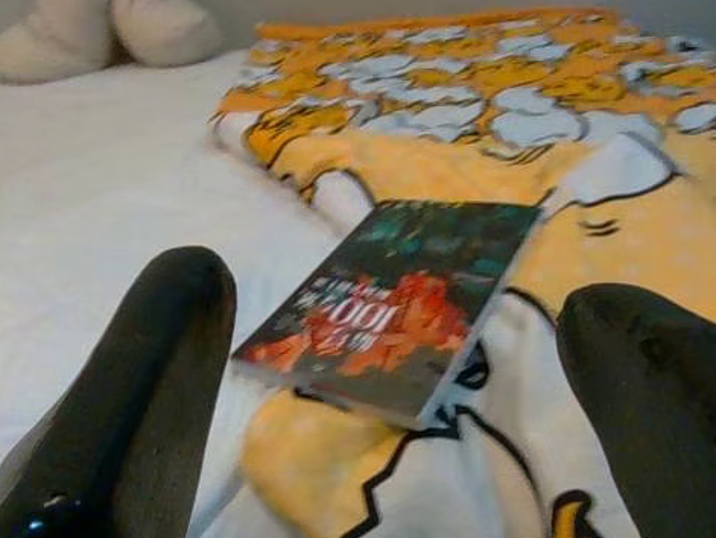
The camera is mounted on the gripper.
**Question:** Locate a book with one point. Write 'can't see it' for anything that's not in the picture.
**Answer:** 392,300

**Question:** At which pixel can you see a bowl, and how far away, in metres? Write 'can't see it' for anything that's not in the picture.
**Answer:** can't see it

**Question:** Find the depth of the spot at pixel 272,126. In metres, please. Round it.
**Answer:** 0.67 m from the camera.

